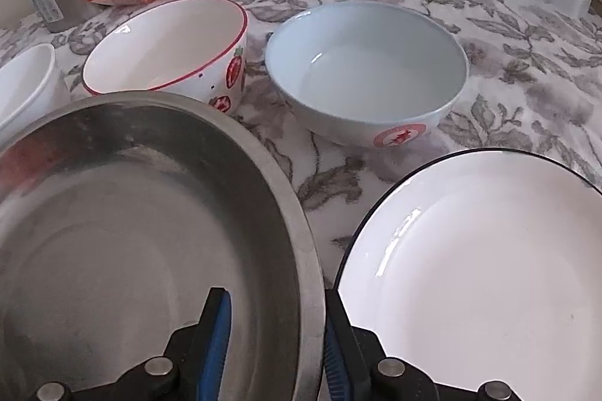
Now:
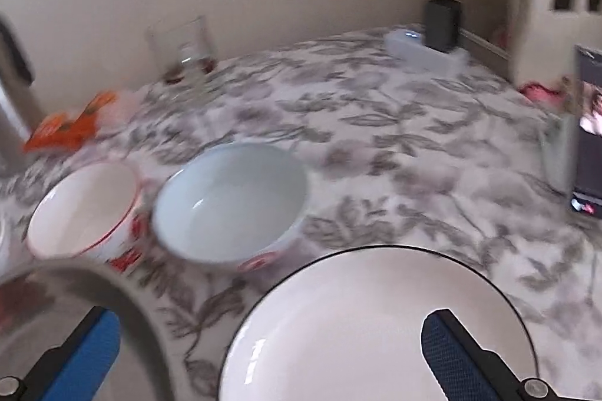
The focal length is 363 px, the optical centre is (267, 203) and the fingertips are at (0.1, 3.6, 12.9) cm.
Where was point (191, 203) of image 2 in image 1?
[310, 55]
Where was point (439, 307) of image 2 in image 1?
[578, 242]
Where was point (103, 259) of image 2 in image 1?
[191, 99]
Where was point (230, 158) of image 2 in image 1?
[361, 15]
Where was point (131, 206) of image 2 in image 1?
[232, 44]
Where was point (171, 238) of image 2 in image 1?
[286, 86]
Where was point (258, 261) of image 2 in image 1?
[401, 132]
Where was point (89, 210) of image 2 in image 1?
[171, 48]
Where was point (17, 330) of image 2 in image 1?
[53, 187]
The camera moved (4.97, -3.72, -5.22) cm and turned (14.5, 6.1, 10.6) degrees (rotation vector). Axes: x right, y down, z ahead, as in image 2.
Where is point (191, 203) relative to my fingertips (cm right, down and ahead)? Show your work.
In image 1: (310, 55)
Lens distortion: small
Corrected for the turn = (310, 55) rotated by (-14.5, -6.1, -10.6) degrees = (252, 153)
Shift in x = 252 - 191 = 61 px
Pixels from centre = 252 - 267 = -15 px
Depth = (focal length * move right - pixels from centre * move ahead) / shift = (363 * 4.97 - (-15) * (-5.22)) / 61 = (1804.11 - 78.3) / 61 = 1725.81 / 61 = 28.3 cm
Right of the camera = (x - centre x) * depth / focal length = (191 - 267) * 28.3 / 363 = -5.9 cm
Down from the camera = (y - centre y) * depth / focal length = (203 - 203) * 28.3 / 363 = 0.0 cm
Offset = (right, down, depth) - fingertips = (-5.9, 0.0, 28.3) - (0.1, 3.6, 12.9) = (-6.0, -3.6, 15.4) cm
Would closing now pinch that exact spot? no
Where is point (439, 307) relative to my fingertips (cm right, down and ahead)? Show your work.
In image 1: (578, 242)
Lens distortion: too large to triangulate
Depth ≈ 20.7 cm
Right of the camera ≈ 11.0 cm
Down from the camera ≈ 6.7 cm
Offset = (right, down, depth) - fingertips = (11.0, 6.7, 20.7) - (0.1, 3.6, 12.9) = (10.9, 3.1, 7.8) cm
Would closing now pinch that exact spot? no
